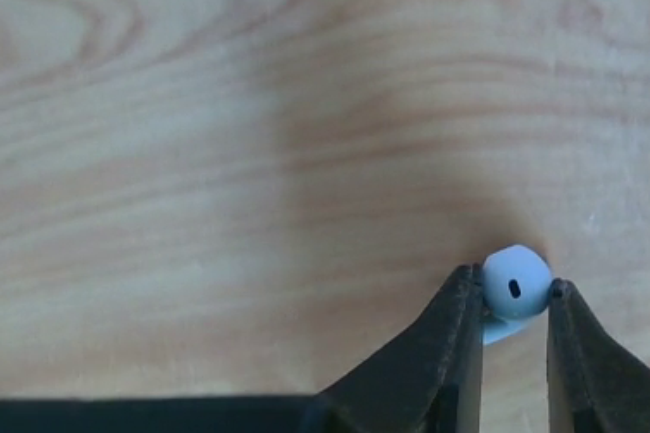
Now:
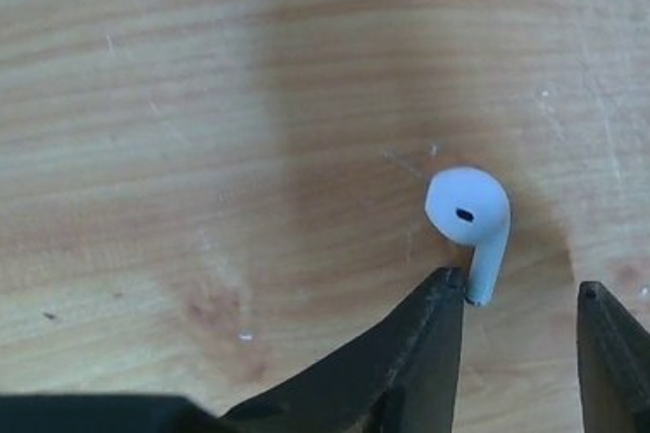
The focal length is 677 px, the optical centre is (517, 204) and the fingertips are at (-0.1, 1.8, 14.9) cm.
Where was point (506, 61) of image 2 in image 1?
[555, 191]
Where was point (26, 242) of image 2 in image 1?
[118, 358]
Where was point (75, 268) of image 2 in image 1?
[160, 379]
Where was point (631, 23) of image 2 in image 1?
out of view
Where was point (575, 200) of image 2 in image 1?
[615, 308]
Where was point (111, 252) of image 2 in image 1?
[193, 365]
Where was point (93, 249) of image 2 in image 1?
[178, 362]
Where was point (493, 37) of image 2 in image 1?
[546, 170]
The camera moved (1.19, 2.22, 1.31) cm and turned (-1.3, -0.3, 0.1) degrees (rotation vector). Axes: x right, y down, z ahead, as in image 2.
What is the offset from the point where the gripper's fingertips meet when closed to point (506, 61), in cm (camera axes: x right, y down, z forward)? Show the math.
In image 1: (555, 191)
Lens distortion: small
With the camera's turn undone = (555, 191) rotated by (1.3, 0.3, -0.1) degrees = (559, 176)
Disparity in y = 176 - 61 = 115 px
Pixels from centre = 176 - 204 = -28 px
Depth = (focal length · move down - pixels from centre · move ahead) / disparity = (677 · 2.22 - (-28) · 1.31) / 115 = (1502.94 - (-36.68)) / 115 = 1539.62 / 115 = 13.4 cm
Right of the camera = (x - centre x) · depth / focal length = (506 - 517) · 13.4 / 677 = -0.2 cm
Down from the camera = (y - centre y) · depth / focal length = (61 - 204) · 13.4 / 677 = -2.8 cm
From the fingertips = (right, down, depth) - fingertips = (-0.2, -2.8, 13.4) - (-0.1, 1.8, 14.9) = (-0.1, -4.6, -1.5) cm
Between the fingers? no
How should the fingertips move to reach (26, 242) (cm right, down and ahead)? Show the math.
In image 1: (118, 358)
Lens distortion: small
With the camera's turn undone = (118, 358) rotated by (1.3, 0.3, -0.1) degrees = (125, 342)
Disparity in y = 342 - 242 = 100 px
Pixels from centre = 342 - 204 = 138 px
Depth = (focal length · move down - pixels from centre · move ahead) / disparity = (677 · 2.22 - 138 · 1.31) / 100 = (1502.94 - 180.78) / 100 = 1322.16 / 100 = 13.2 cm
Right of the camera = (x - centre x) · depth / focal length = (26 - 517) · 13.2 / 677 = -9.6 cm
Down from the camera = (y - centre y) · depth / focal length = (242 - 204) · 13.2 / 677 = 0.7 cm
From the fingertips = (right, down, depth) - fingertips = (-9.6, 0.7, 13.2) - (-0.1, 1.8, 14.9) = (-9.5, -1.1, -1.7) cm
Between the fingers? no
